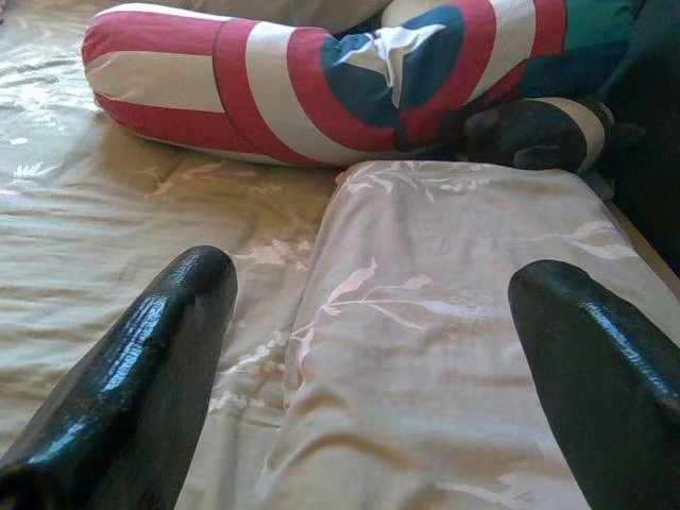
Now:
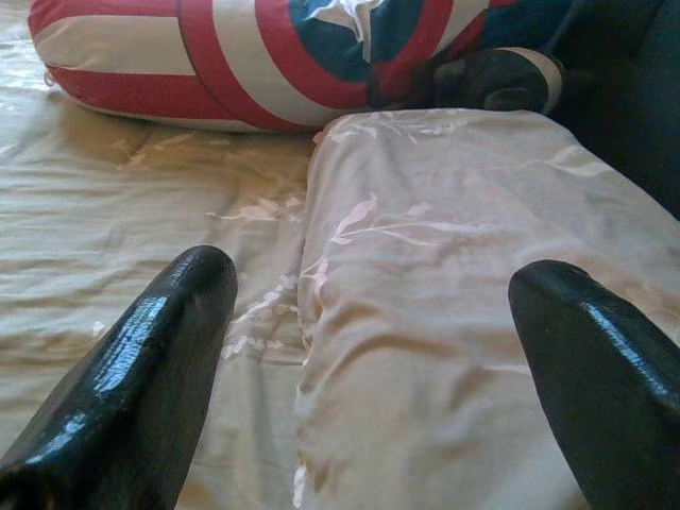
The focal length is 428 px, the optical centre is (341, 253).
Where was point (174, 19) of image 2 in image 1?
[209, 58]
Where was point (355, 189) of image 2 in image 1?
[356, 252]
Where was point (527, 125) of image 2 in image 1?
[554, 190]
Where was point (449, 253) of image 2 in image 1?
[437, 339]
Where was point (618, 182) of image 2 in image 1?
[641, 270]
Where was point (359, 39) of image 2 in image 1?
[389, 85]
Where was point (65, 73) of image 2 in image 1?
[108, 102]
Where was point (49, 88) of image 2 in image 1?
[98, 109]
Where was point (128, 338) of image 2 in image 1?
on the gripper
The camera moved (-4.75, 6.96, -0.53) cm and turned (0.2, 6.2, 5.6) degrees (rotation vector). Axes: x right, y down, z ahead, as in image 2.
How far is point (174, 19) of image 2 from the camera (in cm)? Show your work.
Same point in image 1: (209, 58)
Lens distortion: small
With the camera's turn undone = (209, 58) rotated by (-0.2, -6.2, -5.6) degrees = (137, 68)
Disparity in y = 68 - 19 = 49 px
Pixels from centre = 68 - 253 = -185 px
Depth = (focal length * move down - pixels from centre * move ahead) / disparity = (428 * 6.96 - (-185) * (-0.53)) / 49 = (2978.88 - 98.05) / 49 = 2880.83 / 49 = 58.8 cm
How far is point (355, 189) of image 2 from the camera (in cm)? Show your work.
Same point in image 1: (356, 252)
Lens distortion: small
With the camera's turn undone = (356, 252) rotated by (-0.2, -6.2, -5.6) degrees = (310, 254)
Disparity in y = 254 - 189 = 65 px
Pixels from centre = 254 - 253 = 1 px
Depth = (focal length * move down - pixels from centre * move ahead) / disparity = (428 * 6.96 - 1 * (-0.53)) / 65 = (2978.88 - (-0.53)) / 65 = 2979.41 / 65 = 45.8 cm
